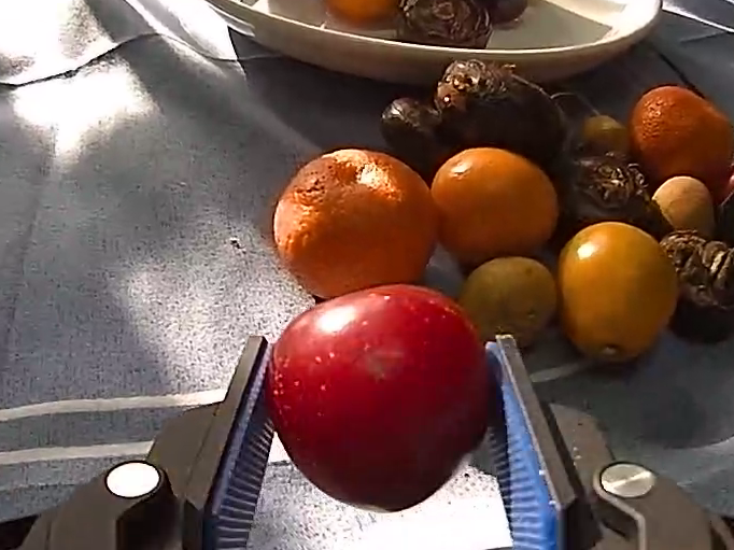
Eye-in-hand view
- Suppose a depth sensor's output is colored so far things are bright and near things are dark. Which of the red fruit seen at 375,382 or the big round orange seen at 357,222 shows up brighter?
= the big round orange
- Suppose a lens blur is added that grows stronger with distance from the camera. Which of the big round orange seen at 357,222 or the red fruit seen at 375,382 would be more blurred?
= the big round orange
